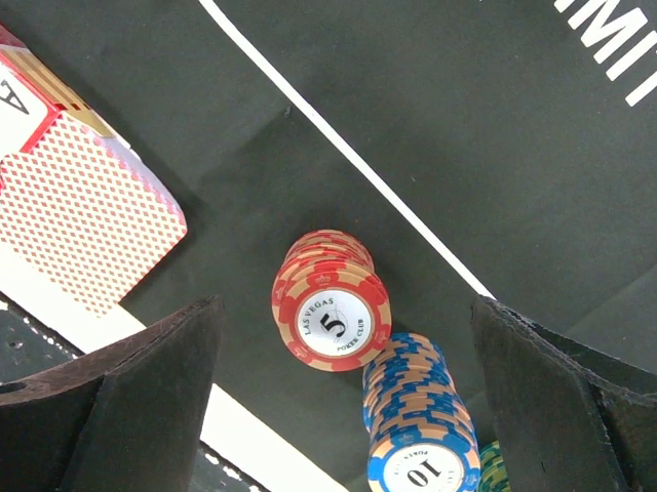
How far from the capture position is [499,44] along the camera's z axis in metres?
0.169

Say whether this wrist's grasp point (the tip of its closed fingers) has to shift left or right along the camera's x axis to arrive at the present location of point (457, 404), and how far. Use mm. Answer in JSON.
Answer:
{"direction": "right", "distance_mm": 44}

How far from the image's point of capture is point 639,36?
163 mm

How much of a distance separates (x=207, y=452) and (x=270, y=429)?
0.038 m

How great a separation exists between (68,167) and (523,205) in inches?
7.30

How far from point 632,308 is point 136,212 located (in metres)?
0.223

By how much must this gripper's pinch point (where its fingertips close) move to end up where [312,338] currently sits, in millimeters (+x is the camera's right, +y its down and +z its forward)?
(-11, 5, 10)

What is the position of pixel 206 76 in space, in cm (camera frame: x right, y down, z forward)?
(-4.9, -6.8, 18.2)

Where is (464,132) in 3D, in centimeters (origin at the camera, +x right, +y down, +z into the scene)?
(5.6, -4.6, 18.0)

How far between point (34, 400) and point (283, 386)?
0.555 ft

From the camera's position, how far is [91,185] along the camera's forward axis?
0.180m

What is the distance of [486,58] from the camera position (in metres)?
0.171

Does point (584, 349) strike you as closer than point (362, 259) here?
Yes

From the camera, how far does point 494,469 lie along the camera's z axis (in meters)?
0.215

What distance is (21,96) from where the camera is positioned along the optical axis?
0.555ft

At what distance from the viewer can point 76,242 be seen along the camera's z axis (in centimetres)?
18.9

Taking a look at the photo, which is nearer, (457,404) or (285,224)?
(457,404)

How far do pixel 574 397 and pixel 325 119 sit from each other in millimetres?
139

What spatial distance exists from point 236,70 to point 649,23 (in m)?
0.159

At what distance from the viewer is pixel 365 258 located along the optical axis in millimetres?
181

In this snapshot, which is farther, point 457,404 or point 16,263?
point 16,263

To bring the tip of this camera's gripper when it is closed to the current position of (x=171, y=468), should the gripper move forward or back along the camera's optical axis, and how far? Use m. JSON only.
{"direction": "back", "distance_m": 0.040}

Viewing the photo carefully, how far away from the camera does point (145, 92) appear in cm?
18.5

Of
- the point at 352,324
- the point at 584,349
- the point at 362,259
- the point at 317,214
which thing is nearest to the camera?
the point at 584,349

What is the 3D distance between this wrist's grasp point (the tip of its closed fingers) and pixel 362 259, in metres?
0.037

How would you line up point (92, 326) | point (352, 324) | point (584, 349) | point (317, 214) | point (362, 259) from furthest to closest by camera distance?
point (92, 326)
point (317, 214)
point (362, 259)
point (352, 324)
point (584, 349)

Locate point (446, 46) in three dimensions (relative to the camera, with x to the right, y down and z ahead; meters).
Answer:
(0.046, -0.077, 0.170)
